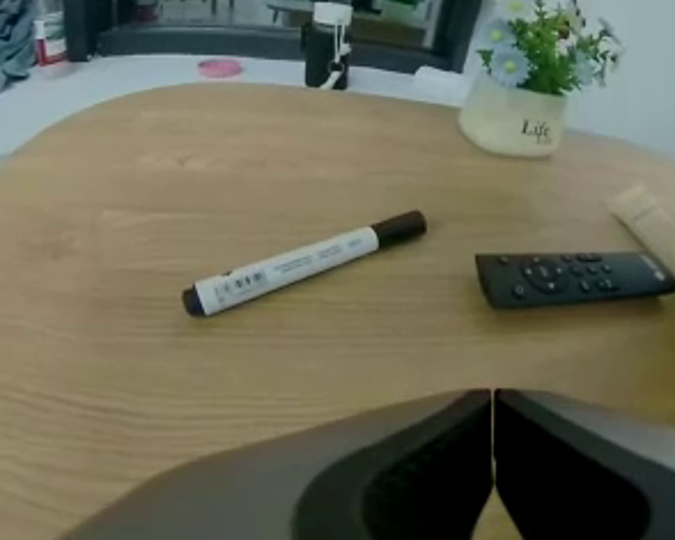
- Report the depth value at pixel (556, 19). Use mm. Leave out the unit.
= 225
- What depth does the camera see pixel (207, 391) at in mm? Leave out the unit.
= 158
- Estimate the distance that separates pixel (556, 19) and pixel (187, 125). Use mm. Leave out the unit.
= 374
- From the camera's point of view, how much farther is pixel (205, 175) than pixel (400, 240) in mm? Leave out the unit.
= 57
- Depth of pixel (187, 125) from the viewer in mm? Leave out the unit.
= 342
